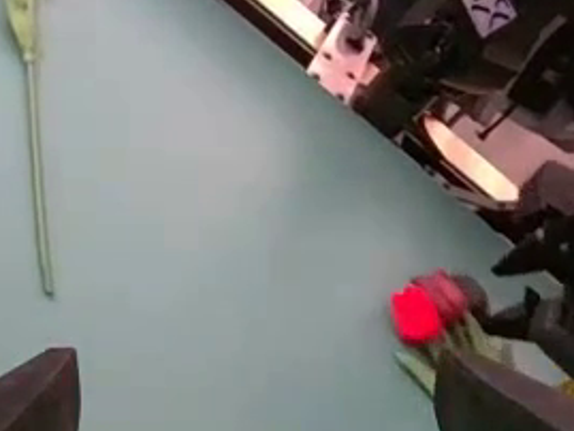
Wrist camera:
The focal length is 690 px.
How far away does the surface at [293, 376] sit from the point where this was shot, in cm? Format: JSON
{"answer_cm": 44.8}
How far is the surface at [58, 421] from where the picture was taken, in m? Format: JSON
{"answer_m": 0.087}
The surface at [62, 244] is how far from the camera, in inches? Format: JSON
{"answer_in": 15.8}
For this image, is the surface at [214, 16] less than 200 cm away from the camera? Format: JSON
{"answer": true}
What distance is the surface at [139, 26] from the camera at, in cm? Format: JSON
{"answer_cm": 58.2}
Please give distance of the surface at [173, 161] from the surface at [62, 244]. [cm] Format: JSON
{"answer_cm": 13.0}
